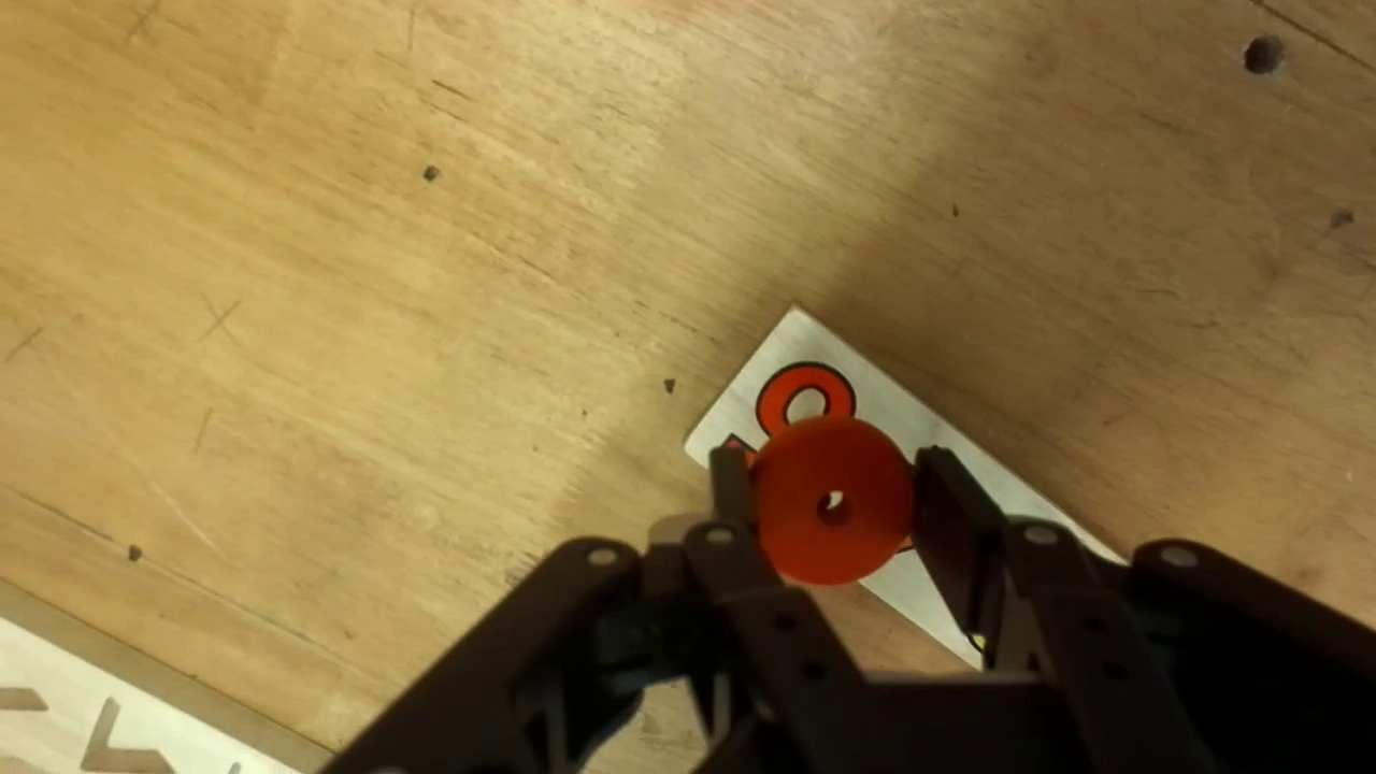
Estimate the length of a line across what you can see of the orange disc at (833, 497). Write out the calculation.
True size ≈ 3.5 cm
Opposite edges: (822, 417), (846, 582)
Size in pixels = √((846 - 822)² + (582 - 417)²) = 167 px
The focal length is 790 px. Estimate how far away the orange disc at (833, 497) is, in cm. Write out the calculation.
Distance from the camera = focal length · true size / size in pixels = 790 · 3.5 / 167 = 16.6 cm
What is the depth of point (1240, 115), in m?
0.206
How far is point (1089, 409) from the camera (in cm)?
22.9
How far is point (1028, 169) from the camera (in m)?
0.214
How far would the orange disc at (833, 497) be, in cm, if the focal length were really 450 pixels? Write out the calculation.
Distance from the camera = focal length · true size / size in pixels = 450 · 3.5 / 167 = 9.4 cm
